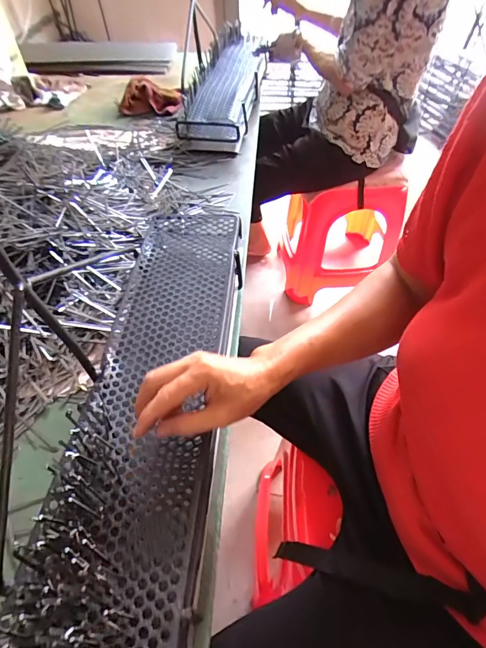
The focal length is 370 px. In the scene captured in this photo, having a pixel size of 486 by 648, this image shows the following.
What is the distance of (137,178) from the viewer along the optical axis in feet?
2.75

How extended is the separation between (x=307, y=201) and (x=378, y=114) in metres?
0.30

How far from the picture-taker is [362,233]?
5.388 ft

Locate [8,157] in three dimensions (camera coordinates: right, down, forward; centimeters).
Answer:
(-43.5, -31.0, 68.9)

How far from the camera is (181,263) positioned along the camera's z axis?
559mm

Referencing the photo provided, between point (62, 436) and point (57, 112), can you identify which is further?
point (57, 112)

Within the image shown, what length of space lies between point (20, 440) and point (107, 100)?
110.4 cm

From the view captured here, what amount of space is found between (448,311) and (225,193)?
634mm

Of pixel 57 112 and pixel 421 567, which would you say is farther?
pixel 57 112

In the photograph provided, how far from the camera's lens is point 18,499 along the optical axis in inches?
16.79

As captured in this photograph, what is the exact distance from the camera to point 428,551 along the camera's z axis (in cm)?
35.8

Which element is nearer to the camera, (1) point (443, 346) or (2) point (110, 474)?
(1) point (443, 346)

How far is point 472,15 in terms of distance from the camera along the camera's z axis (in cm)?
198.8

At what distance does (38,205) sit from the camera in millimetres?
633

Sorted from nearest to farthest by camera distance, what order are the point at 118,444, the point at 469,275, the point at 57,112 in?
the point at 469,275 → the point at 118,444 → the point at 57,112

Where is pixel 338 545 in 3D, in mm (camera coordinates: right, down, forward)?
(120, 276, 463)

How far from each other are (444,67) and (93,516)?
273.9 cm

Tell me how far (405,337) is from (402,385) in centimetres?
5.0

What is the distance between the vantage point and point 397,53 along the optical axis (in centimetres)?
84.1

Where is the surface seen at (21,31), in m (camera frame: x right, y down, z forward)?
(-1.161, -1.530, 1.948)

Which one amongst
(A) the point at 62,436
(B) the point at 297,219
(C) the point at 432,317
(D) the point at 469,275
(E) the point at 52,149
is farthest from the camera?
(B) the point at 297,219

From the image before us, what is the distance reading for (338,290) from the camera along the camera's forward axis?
1.36 metres

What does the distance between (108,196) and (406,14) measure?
72.7cm
